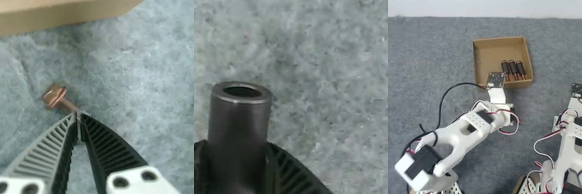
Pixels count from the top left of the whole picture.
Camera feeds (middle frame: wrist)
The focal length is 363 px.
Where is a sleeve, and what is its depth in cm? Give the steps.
Pixel: (240, 130)
Endpoints: (206, 140), (266, 145)
Apparent size = √((266 − 206)² + (145 − 140)²) = 60 px
True size ≈ 2.0 cm
Depth = focal length × true size / apparent size = 363 × 2.0 / 60 = 12.1 cm
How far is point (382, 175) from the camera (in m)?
0.15
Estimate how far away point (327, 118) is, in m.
0.14
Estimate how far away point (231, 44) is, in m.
0.14
